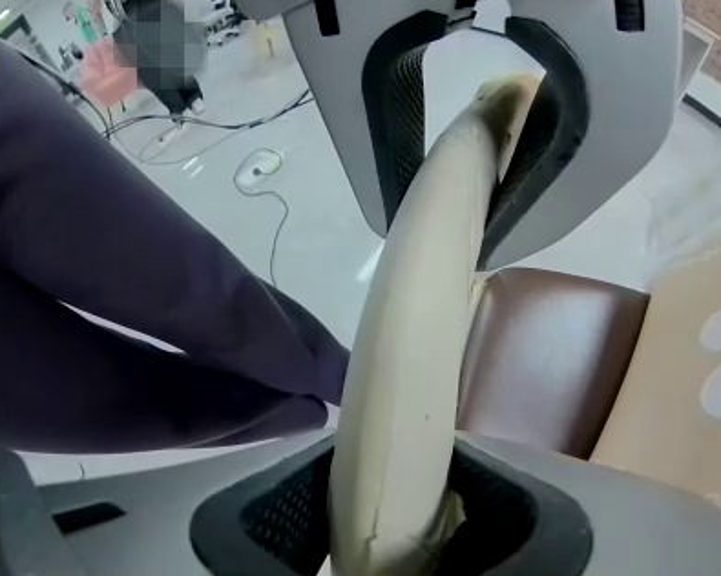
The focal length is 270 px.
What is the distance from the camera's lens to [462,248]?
0.297 ft

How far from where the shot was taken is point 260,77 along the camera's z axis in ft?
5.068

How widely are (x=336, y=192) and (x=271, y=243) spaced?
0.995 ft

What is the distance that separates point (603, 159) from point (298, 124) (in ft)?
4.654

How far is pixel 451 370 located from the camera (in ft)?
0.251

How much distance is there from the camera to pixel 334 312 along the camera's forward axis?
2.756 ft

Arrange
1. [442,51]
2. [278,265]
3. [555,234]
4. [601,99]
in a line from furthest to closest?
[442,51]
[278,265]
[555,234]
[601,99]

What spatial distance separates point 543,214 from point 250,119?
168.0 centimetres

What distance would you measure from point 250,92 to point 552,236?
1.990 meters

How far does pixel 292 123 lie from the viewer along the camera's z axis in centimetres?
122.7

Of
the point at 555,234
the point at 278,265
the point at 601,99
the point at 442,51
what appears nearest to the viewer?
the point at 601,99

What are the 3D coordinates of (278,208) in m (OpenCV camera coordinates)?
(-0.319, -0.305, 1.038)

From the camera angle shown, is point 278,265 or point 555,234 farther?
point 278,265

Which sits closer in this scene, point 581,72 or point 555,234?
point 581,72

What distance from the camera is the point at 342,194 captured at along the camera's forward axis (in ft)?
3.241

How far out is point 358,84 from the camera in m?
0.074

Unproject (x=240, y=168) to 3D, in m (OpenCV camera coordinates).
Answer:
(-0.562, -0.548, 1.188)

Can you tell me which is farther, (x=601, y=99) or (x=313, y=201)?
(x=313, y=201)

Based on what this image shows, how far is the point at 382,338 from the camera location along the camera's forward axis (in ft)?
0.256

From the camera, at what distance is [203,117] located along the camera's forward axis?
4.934ft

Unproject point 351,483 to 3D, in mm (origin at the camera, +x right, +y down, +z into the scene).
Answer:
(-4, 54, 67)

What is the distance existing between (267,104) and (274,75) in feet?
1.199

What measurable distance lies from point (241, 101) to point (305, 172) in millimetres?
921
